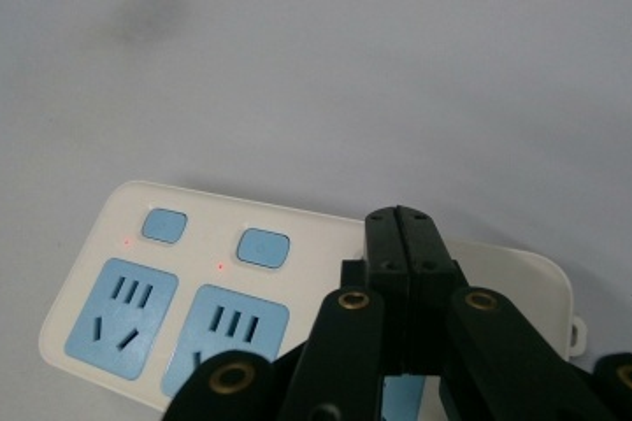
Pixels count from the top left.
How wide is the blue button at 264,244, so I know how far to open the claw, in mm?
Around 10 mm across.
